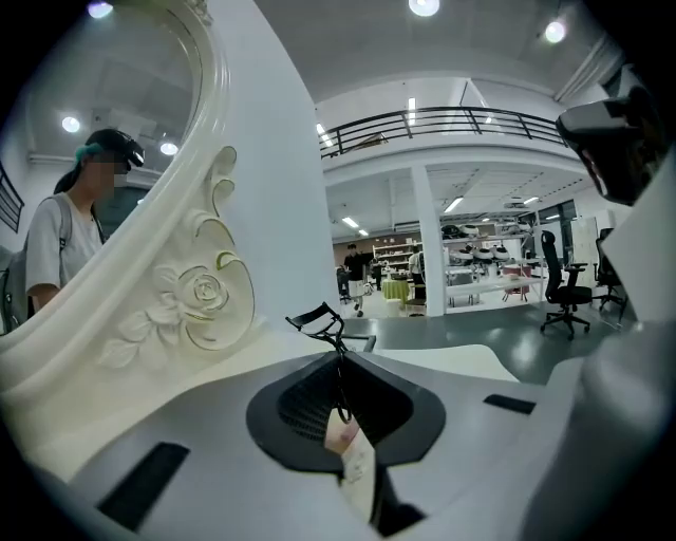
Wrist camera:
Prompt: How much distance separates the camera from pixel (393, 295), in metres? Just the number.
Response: 3.461

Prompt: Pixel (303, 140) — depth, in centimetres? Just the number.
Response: 55.8

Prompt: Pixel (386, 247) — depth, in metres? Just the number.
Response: 4.586

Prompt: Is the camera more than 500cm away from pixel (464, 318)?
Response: Nope.

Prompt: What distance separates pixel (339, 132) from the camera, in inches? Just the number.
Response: 100.1

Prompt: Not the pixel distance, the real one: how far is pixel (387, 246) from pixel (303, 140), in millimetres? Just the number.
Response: 4317

